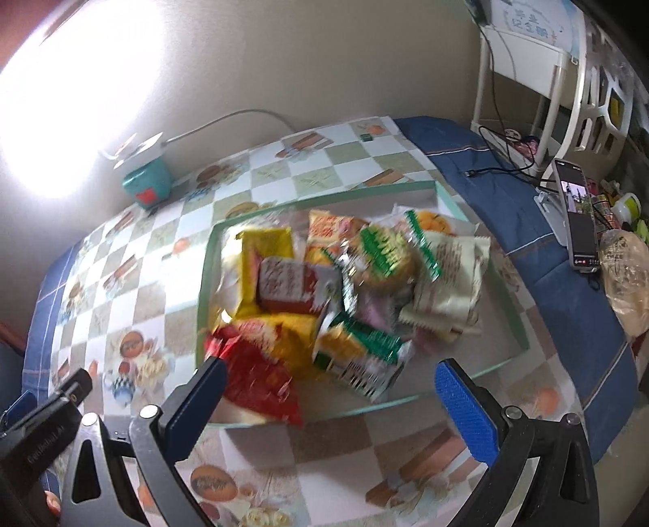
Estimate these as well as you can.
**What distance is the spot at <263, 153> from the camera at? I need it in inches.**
about 15.7 inches

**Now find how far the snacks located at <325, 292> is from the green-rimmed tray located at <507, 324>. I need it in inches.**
about 7.0 inches

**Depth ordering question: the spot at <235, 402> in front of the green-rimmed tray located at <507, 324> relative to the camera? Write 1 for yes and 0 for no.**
1

